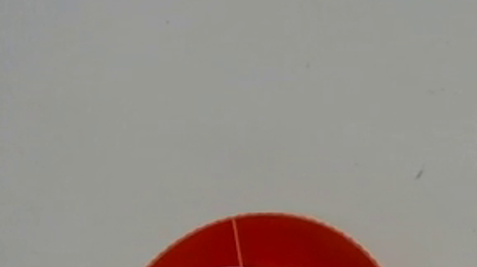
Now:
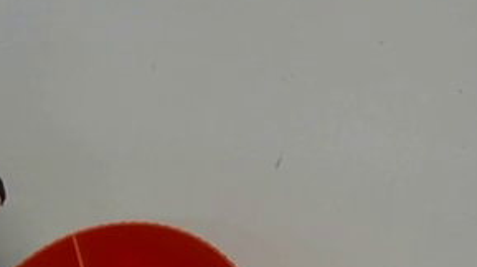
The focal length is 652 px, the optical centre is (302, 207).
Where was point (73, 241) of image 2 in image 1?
[232, 224]
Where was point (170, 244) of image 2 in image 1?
[320, 241]
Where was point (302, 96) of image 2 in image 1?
[450, 112]
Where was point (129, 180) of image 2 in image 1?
[274, 171]
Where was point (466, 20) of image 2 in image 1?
out of view
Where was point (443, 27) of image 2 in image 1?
out of view
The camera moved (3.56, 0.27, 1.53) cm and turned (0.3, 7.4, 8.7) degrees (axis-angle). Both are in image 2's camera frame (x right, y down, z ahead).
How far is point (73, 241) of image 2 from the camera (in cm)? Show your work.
In image 1: (232, 224)
Lens distortion: small
Without the rotation = (232, 224) rotated by (-0.3, -7.4, -8.7) degrees = (149, 245)
Parallax in x = 149 − 73 = 76 px
Pixels from centre = 149 − 302 = -153 px
Depth = (focal length × move right − pixels from centre × move ahead) ÷ parallax = (652 × 3.56 − (-153) × 1.53) ÷ 76 = (2321.12 − (-234.09)) ÷ 76 = 2555.21 ÷ 76 = 33.6 cm
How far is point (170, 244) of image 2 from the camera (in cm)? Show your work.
In image 1: (320, 241)
Lens distortion: small
Without the rotation = (320, 241) rotated by (-0.3, -7.4, -8.7) degrees = (241, 248)
Parallax in x = 241 − 170 = 71 px
Pixels from centre = 241 − 302 = -61 px
Depth = (focal length × move right − pixels from centre × move ahead) ÷ parallax = (652 × 3.56 − (-61) × 1.53) ÷ 71 = (2321.12 − (-93.33)) ÷ 71 = 2414.45 ÷ 71 = 34.0 cm
